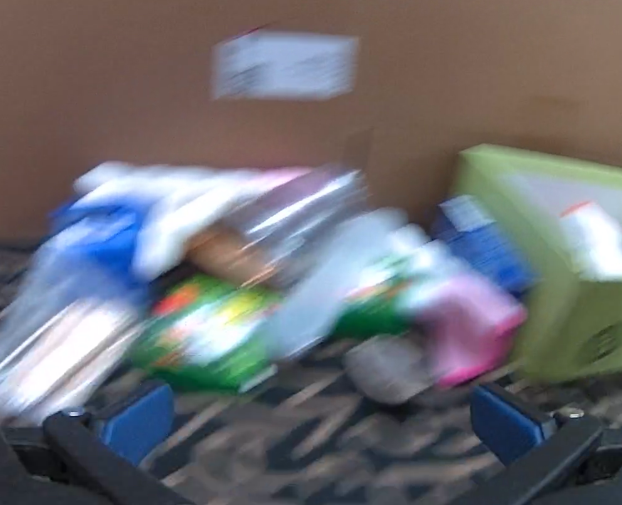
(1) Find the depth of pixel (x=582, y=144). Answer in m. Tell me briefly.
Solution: It's roughly 0.365 metres from the lens.
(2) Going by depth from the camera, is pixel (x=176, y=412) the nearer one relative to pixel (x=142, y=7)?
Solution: Yes
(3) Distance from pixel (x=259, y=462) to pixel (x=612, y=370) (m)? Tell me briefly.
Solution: They're about 0.225 metres apart.
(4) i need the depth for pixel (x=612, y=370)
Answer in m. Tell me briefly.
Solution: Pixel (x=612, y=370) sits about 0.248 metres away.
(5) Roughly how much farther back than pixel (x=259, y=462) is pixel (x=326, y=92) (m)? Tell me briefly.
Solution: 0.111 metres farther.
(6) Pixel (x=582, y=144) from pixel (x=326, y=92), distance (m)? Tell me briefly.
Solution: Best guess: 0.244 metres.
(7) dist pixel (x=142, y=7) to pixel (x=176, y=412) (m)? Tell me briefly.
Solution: The distance is about 0.229 metres.
